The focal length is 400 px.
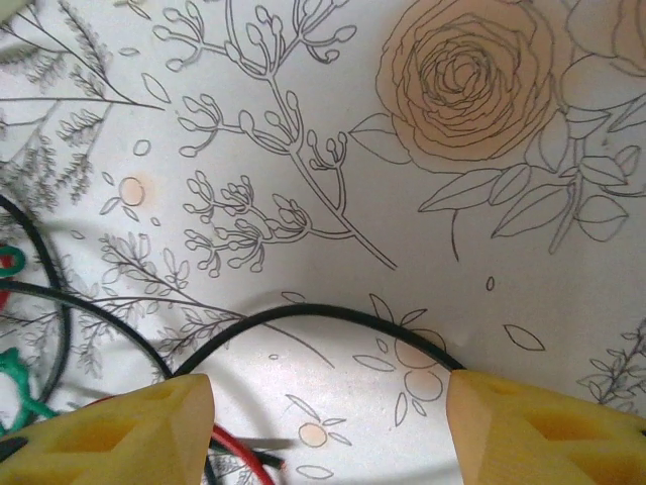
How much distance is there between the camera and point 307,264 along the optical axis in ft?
0.344

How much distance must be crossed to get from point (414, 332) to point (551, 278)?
1.33 inches

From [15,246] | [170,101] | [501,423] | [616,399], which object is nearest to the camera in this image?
[501,423]

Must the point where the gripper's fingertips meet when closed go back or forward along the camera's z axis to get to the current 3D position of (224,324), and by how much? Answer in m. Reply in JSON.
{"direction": "forward", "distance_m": 0.023}

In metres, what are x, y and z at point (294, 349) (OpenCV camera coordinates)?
(-0.009, 0.030, 0.111)

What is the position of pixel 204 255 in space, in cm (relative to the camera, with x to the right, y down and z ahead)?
(-3.5, 0.4, 11.4)

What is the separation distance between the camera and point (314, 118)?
0.097 meters

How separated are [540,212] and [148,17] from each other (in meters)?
0.111

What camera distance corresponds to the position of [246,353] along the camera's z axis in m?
0.116

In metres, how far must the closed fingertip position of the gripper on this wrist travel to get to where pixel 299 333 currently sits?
0.021

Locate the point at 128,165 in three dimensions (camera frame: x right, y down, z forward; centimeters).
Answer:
(-5.9, -2.3, 11.7)

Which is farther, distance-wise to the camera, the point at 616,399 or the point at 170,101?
the point at 170,101

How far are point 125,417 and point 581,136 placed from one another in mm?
105

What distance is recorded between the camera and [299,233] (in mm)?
104

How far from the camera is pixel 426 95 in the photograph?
8.8 centimetres

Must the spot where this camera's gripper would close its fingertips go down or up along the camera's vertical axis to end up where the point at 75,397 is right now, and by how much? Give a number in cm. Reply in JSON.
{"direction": "down", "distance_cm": 2.1}

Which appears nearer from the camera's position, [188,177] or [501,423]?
[501,423]

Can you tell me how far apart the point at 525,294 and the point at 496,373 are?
2.1 cm

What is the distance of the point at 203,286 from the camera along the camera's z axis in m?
0.116

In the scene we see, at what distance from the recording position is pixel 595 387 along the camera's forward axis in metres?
0.089

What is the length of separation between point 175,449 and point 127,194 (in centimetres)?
7.7

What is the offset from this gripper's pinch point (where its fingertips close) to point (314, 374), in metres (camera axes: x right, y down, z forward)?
(-0.004, 0.001, 0.017)

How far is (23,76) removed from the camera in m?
0.122

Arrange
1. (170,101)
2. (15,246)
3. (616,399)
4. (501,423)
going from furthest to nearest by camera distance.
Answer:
(15,246)
(170,101)
(616,399)
(501,423)

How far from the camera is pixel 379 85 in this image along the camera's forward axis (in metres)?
0.091

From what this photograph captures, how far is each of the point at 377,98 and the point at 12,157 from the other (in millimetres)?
123
